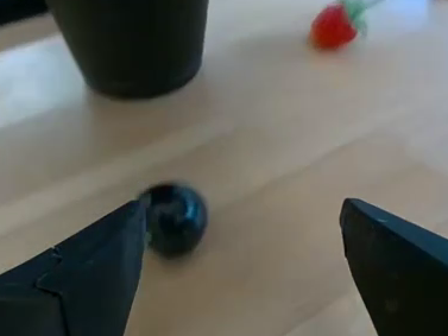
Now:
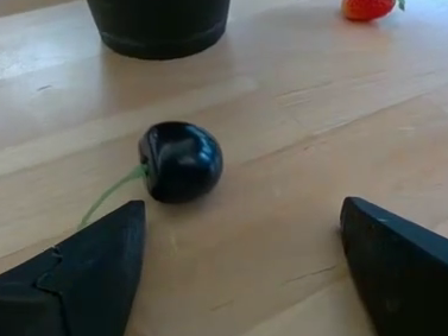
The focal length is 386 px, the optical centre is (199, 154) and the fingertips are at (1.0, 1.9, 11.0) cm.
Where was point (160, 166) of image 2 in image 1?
[150, 225]
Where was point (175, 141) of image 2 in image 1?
[165, 204]
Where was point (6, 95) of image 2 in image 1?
[2, 146]
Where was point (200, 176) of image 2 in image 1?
[188, 232]
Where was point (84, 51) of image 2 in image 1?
[71, 93]
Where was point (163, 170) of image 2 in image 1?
[153, 229]
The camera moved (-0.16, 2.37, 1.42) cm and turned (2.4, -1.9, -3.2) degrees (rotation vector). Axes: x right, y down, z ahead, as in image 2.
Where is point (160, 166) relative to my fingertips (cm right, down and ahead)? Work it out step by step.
Same point in image 1: (150, 225)
Lens distortion: small
Corrected for the turn = (150, 225) rotated by (-2.4, 1.9, 3.2) degrees = (158, 239)
Parallax in y = 239 - 166 = 73 px
Pixels from centre = 239 - 154 = 85 px
Depth = (focal length * move down - pixels from centre * move ahead) / parallax = (386 * 2.37 - 85 * 1.42) / 73 = (914.82 - 120.7) / 73 = 794.12 / 73 = 10.9 cm
Right of the camera = (x - centre x) * depth / focal length = (160 - 199) * 10.9 / 386 = -1.1 cm
Down from the camera = (y - centre y) * depth / focal length = (166 - 154) * 10.9 / 386 = 0.3 cm
Offset = (right, down, depth) - fingertips = (-1.1, 0.3, 10.9) - (1.0, 1.9, 11.0) = (-2.1, -1.6, -0.1) cm
Between the fingers? maybe
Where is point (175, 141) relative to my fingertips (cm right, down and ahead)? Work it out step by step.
Same point in image 1: (165, 204)
Lens distortion: small
Corrected for the turn = (165, 204) rotated by (-2.4, 1.9, 3.2) degrees = (174, 219)
Parallax in y = 219 - 141 = 78 px
Pixels from centre = 219 - 154 = 65 px
Depth = (focal length * move down - pixels from centre * move ahead) / parallax = (386 * 2.37 - 65 * 1.42) / 78 = (914.82 - 92.3) / 78 = 822.52 / 78 = 10.5 cm
Right of the camera = (x - centre x) * depth / focal length = (175 - 199) * 10.5 / 386 = -0.7 cm
Down from the camera = (y - centre y) * depth / focal length = (141 - 154) * 10.5 / 386 = -0.4 cm
Offset = (right, down, depth) - fingertips = (-0.7, -0.4, 10.5) - (1.0, 1.9, 11.0) = (-1.7, -2.3, -0.5) cm
Between the fingers? no
